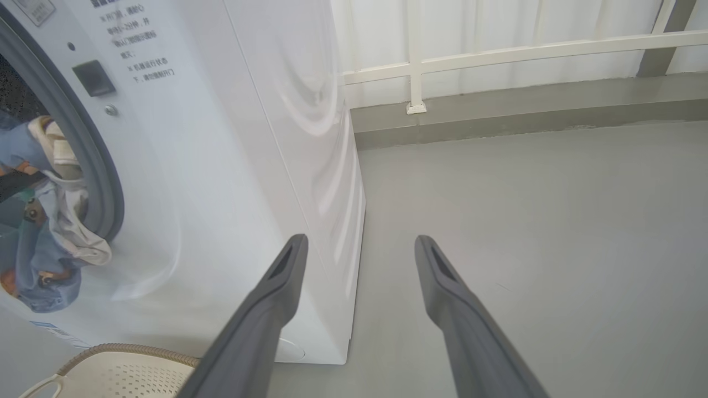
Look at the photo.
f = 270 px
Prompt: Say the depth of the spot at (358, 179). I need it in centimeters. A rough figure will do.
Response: 64

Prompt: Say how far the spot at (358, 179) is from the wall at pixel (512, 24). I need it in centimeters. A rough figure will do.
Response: 70

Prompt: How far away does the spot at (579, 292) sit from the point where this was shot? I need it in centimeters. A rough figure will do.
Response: 46

